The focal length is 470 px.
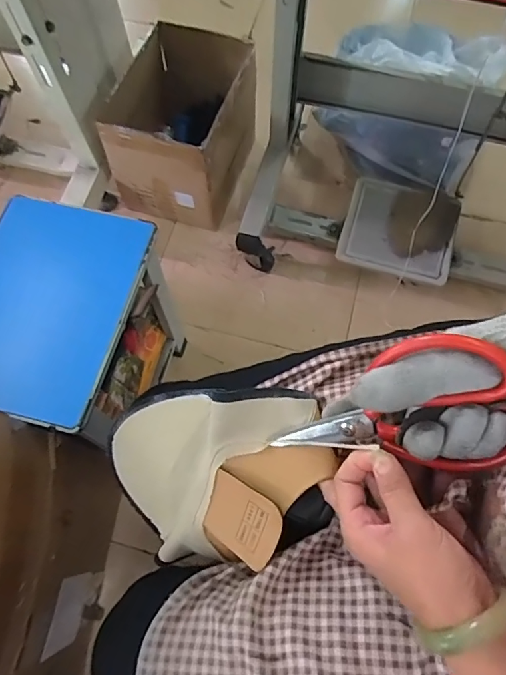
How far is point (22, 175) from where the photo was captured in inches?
51.22

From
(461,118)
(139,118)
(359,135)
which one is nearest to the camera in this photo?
(461,118)

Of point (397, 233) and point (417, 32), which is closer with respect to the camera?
point (397, 233)

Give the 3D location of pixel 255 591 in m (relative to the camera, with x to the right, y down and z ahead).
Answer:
(0.002, 0.198, 0.365)

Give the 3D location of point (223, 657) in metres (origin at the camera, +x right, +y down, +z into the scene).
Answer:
(-0.022, 0.237, 0.347)

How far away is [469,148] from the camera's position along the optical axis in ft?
3.64

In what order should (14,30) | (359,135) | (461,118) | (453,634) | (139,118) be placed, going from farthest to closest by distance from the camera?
(139,118), (359,135), (461,118), (14,30), (453,634)

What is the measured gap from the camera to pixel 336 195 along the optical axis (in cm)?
129.5

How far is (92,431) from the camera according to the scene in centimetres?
67.4

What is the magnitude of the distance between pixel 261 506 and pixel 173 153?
83.5 cm

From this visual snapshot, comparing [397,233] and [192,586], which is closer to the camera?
[192,586]

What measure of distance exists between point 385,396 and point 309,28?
1.38m

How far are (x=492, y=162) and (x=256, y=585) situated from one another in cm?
126.4

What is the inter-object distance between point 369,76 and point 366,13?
37.7 centimetres

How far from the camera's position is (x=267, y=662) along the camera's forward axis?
1.109 feet

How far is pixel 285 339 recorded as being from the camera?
1127mm

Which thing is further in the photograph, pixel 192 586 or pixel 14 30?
pixel 14 30

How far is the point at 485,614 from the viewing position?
0.872 feet

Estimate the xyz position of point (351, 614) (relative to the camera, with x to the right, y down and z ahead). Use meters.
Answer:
(0.073, 0.205, 0.346)

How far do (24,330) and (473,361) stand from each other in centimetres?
65.8

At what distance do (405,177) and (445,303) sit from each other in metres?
0.34

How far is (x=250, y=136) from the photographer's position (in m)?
1.18

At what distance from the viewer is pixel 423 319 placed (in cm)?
113.1
